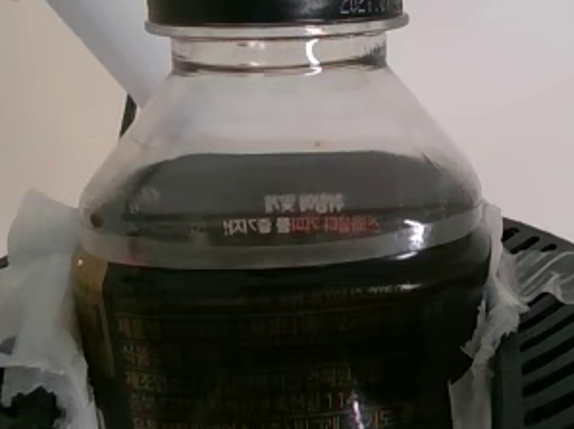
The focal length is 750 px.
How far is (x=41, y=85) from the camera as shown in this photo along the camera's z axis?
574mm

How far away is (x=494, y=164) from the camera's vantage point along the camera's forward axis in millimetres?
676

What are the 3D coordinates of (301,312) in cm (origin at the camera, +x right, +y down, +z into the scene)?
(0.2, 1.1, 8.9)

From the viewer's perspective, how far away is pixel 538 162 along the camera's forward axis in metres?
0.672

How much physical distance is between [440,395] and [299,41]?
0.050 m

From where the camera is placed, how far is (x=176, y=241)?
9.3 cm

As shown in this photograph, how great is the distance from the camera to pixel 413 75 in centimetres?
61.4

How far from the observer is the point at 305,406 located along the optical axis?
92 mm

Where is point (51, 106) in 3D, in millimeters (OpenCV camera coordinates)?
(-176, -81, 583)

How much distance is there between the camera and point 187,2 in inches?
3.87

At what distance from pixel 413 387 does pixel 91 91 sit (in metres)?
0.578

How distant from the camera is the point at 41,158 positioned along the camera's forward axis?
57.2cm

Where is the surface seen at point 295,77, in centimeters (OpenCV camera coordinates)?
(0.1, -1.8, 10.1)

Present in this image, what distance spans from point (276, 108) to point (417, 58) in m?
0.524

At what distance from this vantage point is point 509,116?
2.085ft
